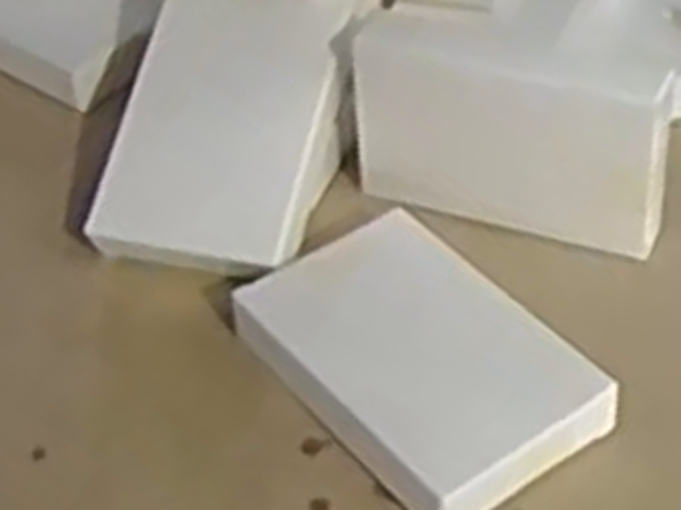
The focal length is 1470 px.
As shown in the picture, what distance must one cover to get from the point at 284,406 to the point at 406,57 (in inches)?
5.06

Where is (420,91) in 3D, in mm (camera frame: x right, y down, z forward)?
(28, -57, 513)

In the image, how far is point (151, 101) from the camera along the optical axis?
0.53 meters

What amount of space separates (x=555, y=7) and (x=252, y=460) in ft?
0.74

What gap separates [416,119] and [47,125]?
160 millimetres

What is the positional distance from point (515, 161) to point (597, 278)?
0.165 ft

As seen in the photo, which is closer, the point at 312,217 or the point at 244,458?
the point at 244,458

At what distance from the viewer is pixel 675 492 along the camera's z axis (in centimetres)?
45.0

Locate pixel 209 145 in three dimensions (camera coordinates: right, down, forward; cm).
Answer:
(-4.6, -3.9, 52.4)

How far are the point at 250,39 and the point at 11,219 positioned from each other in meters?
0.12

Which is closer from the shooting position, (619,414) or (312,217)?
(619,414)

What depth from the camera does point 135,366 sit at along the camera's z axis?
0.50 m

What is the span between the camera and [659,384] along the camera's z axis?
1.570 ft

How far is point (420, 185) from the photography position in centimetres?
53.2

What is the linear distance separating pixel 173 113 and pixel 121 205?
0.04 m

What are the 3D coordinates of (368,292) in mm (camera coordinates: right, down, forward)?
(10, 12, 497)

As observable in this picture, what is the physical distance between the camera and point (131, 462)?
0.47 m

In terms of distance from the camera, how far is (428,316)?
485 millimetres

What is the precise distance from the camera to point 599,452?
0.46m

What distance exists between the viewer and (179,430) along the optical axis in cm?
48.2
